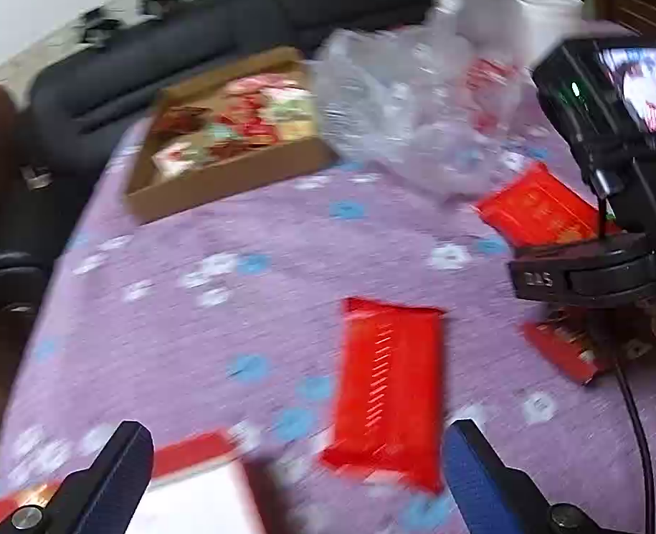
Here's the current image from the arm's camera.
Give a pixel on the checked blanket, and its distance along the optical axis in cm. The camera can't see the checked blanket from here.
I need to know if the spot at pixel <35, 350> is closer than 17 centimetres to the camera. no
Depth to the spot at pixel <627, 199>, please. 12.3 centimetres.
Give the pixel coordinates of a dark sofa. <246, 29>
